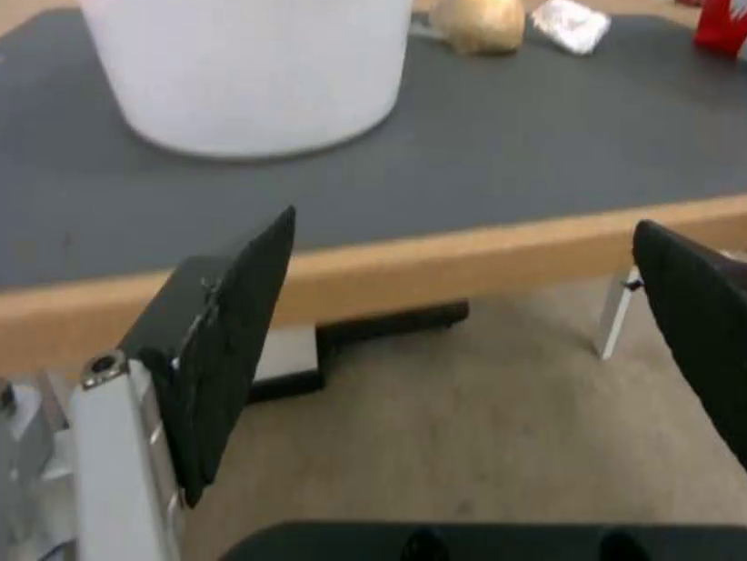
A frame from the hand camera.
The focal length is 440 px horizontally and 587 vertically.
Can you estimate how long the white tissue is? [millimeters]

72

How much distance separates the camera from the white tissue? [millimeters]

461

